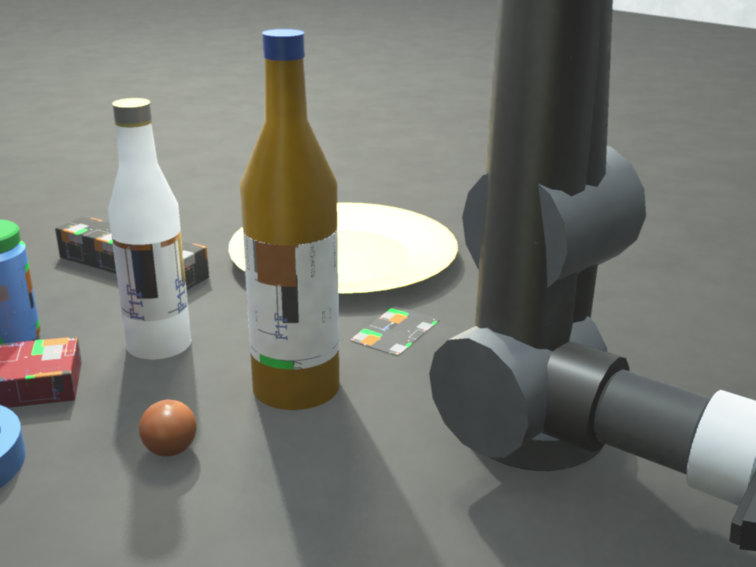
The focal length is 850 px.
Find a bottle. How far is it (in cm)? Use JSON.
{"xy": [290, 242], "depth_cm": 64.3}
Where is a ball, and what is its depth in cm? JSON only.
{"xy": [168, 428], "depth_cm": 62.7}
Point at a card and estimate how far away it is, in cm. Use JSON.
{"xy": [394, 331], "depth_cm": 83.3}
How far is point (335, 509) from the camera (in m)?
0.599
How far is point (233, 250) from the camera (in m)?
0.965
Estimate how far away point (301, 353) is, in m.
0.687
